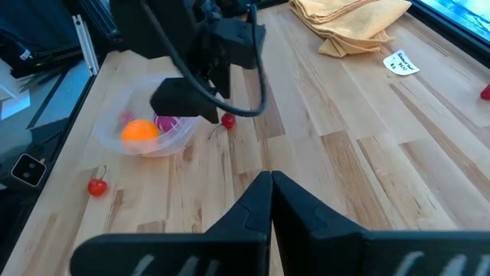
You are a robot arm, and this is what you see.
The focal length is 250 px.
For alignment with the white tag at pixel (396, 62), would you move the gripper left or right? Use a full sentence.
For alignment with the white tag at pixel (396, 62), the direction of travel is right.
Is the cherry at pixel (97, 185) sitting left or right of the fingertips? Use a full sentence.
Relative to the gripper, the cherry at pixel (97, 185) is on the left.
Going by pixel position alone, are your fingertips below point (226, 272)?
No.
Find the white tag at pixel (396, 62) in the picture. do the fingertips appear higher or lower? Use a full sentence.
In the picture, the fingertips appear lower than the white tag at pixel (396, 62).
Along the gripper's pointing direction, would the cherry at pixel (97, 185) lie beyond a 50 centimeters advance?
no
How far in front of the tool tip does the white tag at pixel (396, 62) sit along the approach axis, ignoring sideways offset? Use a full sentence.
The forward distance from the fingertips along the gripper's axis to the white tag at pixel (396, 62) is 350 millimeters.
